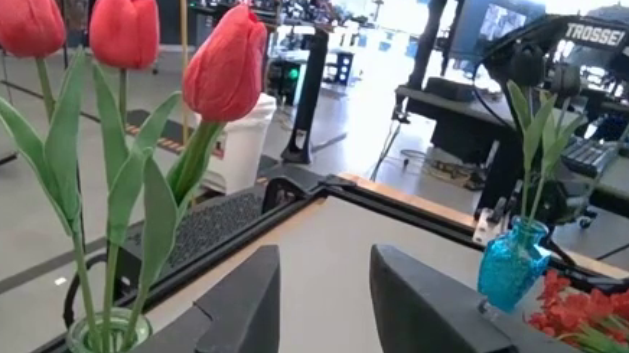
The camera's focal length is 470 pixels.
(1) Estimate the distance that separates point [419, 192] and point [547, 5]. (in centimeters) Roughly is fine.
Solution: 196 cm
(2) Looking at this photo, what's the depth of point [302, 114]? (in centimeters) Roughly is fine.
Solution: 356 cm
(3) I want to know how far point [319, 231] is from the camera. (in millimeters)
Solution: 762 mm
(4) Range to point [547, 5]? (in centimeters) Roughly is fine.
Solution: 165 cm
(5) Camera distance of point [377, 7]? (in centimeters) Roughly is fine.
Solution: 498 cm
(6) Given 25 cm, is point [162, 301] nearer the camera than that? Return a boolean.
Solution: false
